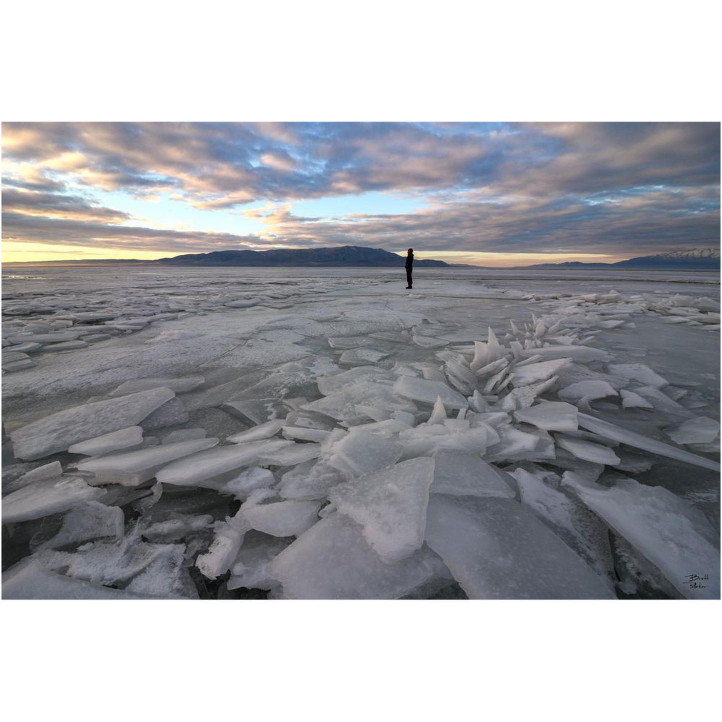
> depth of the ice chunk seen at (506,551)
(Unit: m)
1.20 meters.
